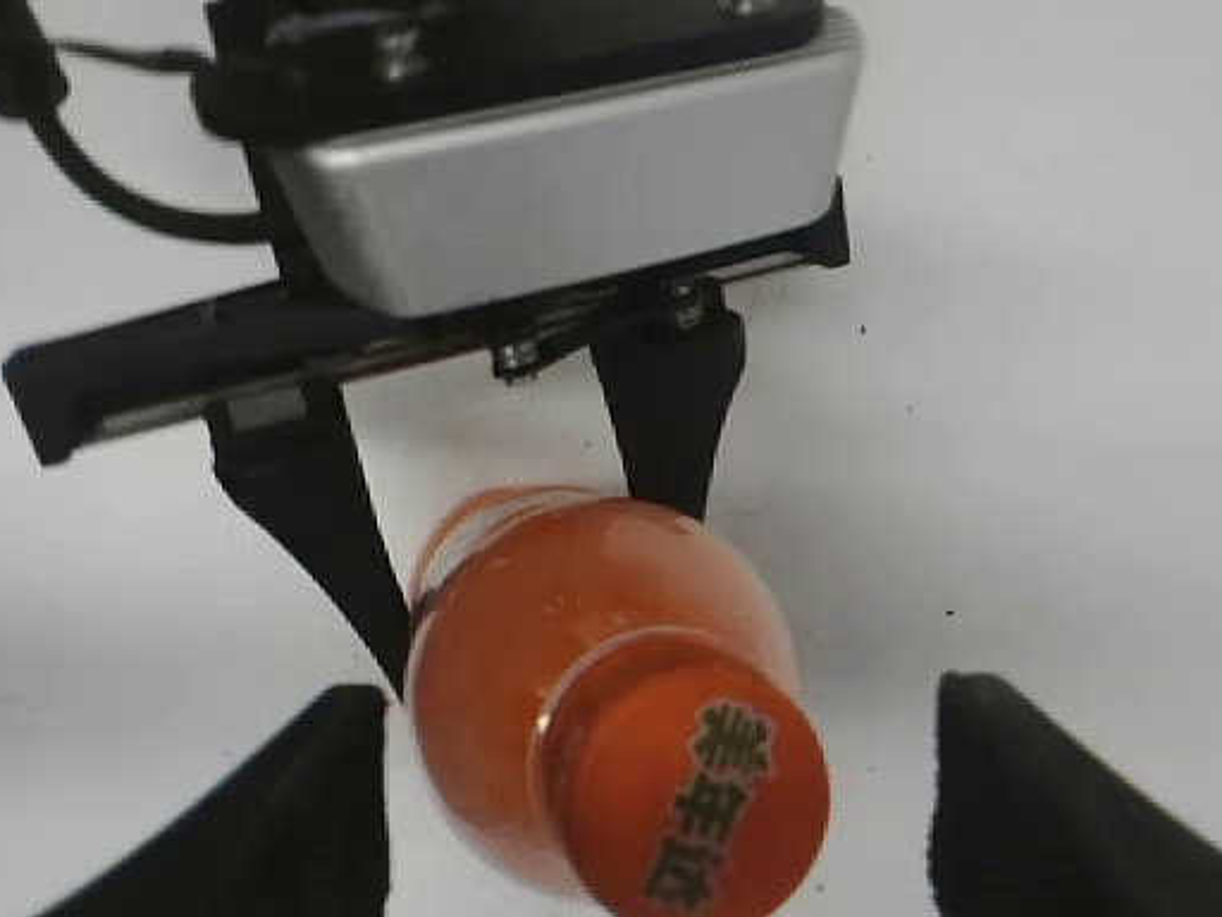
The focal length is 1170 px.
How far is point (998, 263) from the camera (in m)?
0.385
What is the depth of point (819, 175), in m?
0.158
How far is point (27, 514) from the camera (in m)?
0.331
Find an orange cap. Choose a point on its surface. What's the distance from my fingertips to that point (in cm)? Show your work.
Where the fingertips would meet: at (669, 775), depth ≈ 12.1 cm
Orange cap: at (693, 782), depth ≈ 12.2 cm
Forward = object depth - fingertip depth = 12.2 - 12.1 = 0.1 cm
Right of the fingertips ≈ 0.2 cm
Down from the fingertips ≈ 0.1 cm
Straight-line distance = √(forward² + right² + down²) = √(0.1² + 0.2² + 0.1²) = 0.2 cm
